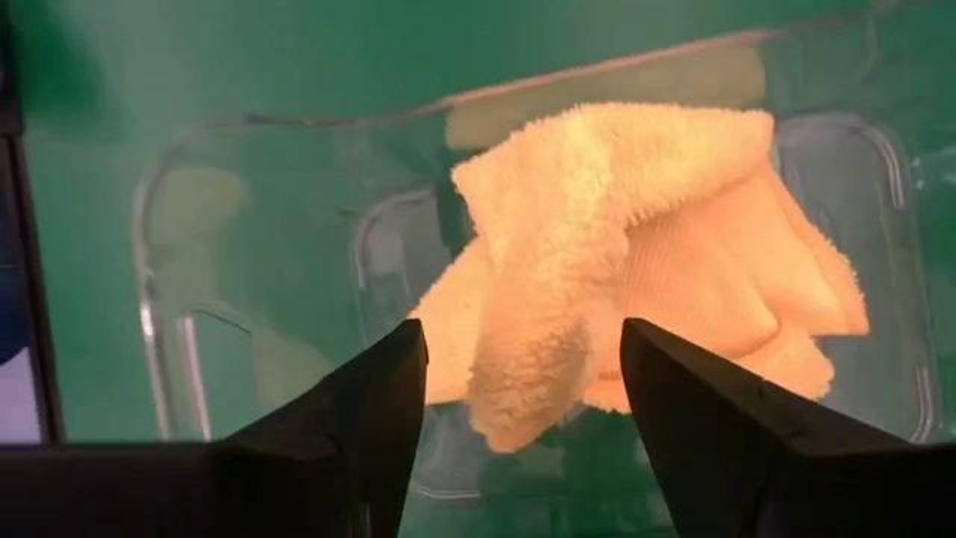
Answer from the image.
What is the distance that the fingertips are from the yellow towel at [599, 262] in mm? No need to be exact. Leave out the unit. 32
